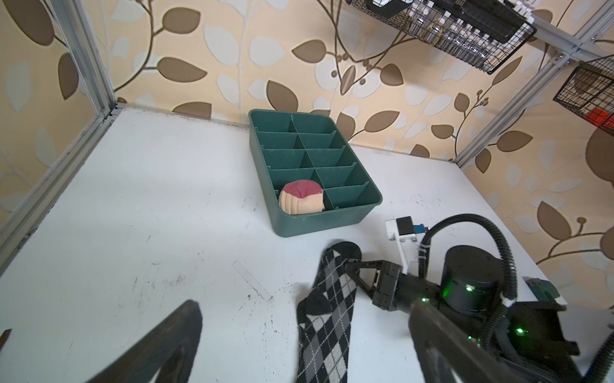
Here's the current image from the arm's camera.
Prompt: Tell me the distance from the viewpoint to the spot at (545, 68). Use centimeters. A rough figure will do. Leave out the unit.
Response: 65

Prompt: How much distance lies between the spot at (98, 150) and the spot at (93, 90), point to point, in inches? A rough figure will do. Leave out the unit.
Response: 7

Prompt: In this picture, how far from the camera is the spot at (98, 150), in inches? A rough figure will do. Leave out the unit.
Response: 17

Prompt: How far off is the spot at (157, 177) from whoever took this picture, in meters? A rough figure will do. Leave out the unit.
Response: 0.43

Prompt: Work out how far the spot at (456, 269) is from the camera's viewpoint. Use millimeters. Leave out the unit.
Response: 256

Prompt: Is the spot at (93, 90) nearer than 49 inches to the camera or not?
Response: Yes

